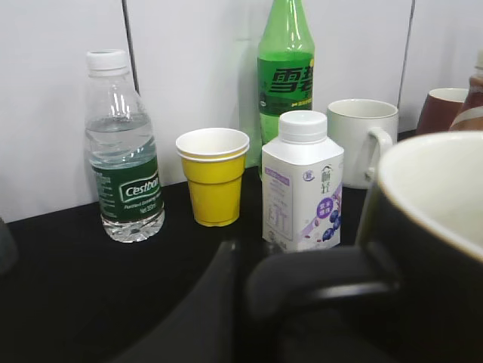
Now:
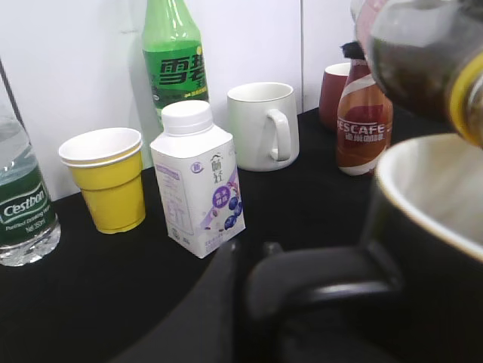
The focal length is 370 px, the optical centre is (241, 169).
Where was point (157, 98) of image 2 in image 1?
[264, 104]
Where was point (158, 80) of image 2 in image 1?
[268, 87]
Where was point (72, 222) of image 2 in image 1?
[174, 211]
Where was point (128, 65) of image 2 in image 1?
[238, 71]
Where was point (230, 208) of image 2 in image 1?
[331, 220]
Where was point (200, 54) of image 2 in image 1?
[312, 66]
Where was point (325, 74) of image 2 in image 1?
[428, 97]
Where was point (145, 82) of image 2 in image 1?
[250, 88]
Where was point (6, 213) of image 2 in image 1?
[127, 193]
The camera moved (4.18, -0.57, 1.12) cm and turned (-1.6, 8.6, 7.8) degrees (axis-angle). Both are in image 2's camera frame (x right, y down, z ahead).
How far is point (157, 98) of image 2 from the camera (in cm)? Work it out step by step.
Match in image 1: (264, 104)
Lens distortion: small
With the camera's turn undone = (264, 104) rotated by (1.6, -8.6, -7.8) degrees = (199, 94)
Disparity in x = 199 - 157 = 42 px
Pixels from centre = 199 - 241 = -42 px
Depth = (focal length * move right - pixels from centre * move ahead) / disparity = (370 * 4.18 - (-42) * 1.12) / 42 = (1546.6 - (-47.04)) / 42 = 1593.64 / 42 = 37.9 cm
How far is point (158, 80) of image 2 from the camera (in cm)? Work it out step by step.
Match in image 1: (268, 87)
Lens distortion: small
With the camera's turn undone = (268, 87) rotated by (1.6, -8.6, -7.8) degrees = (200, 77)
Disparity in x = 200 - 158 = 42 px
Pixels from centre = 200 - 241 = -41 px
Depth = (focal length * move right - pixels from centre * move ahead) / disparity = (370 * 4.18 - (-41) * 1.12) / 42 = (1546.6 - (-45.92)) / 42 = 1592.52 / 42 = 37.9 cm
